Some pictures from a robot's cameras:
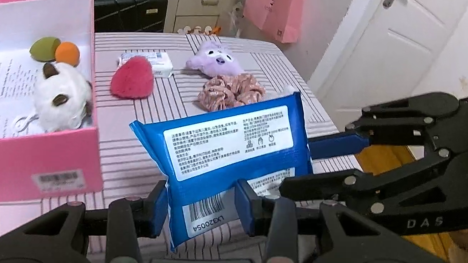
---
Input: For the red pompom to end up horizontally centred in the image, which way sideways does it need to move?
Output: right
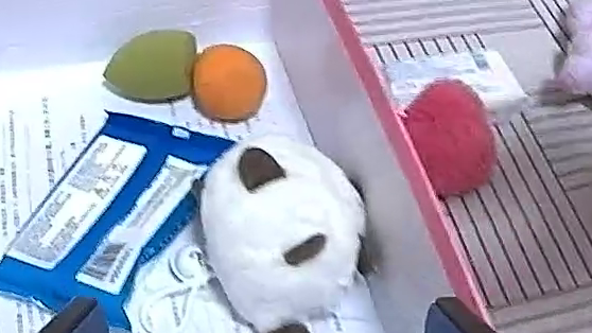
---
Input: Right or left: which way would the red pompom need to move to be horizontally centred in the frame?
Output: left
